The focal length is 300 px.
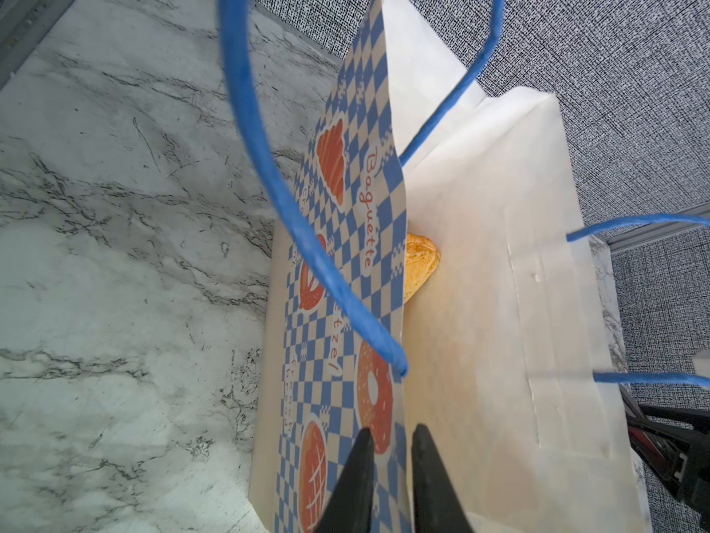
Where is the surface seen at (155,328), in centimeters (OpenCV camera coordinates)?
(-18.1, 5.3, 29.6)

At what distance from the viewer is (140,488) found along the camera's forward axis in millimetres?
265

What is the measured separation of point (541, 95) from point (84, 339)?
0.39 metres

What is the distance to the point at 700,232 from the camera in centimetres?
61.5

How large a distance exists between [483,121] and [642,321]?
817 mm

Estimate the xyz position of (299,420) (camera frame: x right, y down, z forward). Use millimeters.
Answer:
(-31, 85, 178)

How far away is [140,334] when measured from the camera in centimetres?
29.0

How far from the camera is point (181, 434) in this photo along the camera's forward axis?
0.28 metres

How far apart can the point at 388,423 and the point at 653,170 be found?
0.80 metres

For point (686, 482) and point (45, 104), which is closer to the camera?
point (686, 482)

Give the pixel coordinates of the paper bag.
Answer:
(483, 276)

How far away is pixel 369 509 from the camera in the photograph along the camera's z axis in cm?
6.9

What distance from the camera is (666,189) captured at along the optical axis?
57.7cm

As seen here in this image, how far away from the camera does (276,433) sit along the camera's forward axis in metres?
0.24

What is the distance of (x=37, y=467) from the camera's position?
0.809 feet

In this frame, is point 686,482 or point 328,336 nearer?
point 328,336

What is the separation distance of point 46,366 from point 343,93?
11.93 inches
